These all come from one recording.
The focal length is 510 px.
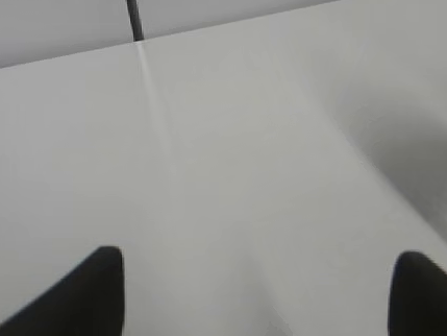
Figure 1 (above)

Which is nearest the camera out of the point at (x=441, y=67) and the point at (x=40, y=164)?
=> point at (x=40, y=164)
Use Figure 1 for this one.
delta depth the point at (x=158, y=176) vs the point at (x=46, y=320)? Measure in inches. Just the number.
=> 8.1
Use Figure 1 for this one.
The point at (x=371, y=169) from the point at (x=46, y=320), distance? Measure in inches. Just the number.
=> 8.9
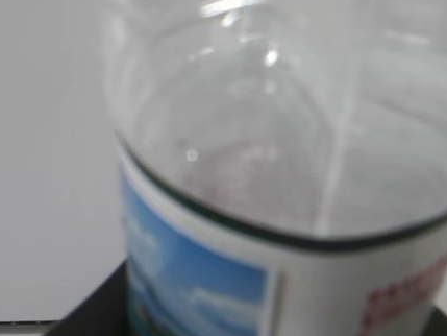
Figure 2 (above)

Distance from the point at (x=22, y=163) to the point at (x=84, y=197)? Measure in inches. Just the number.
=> 1.8
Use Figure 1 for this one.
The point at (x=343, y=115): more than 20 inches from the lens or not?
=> No
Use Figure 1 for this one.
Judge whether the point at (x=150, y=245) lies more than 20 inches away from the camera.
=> No
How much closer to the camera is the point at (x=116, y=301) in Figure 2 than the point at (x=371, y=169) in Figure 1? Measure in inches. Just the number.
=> 7.5
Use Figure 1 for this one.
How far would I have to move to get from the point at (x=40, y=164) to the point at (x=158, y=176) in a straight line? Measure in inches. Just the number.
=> 2.9
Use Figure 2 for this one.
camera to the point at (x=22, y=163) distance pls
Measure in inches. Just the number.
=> 13.3
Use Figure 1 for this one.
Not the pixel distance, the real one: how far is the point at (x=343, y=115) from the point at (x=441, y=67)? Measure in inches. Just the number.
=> 3.8
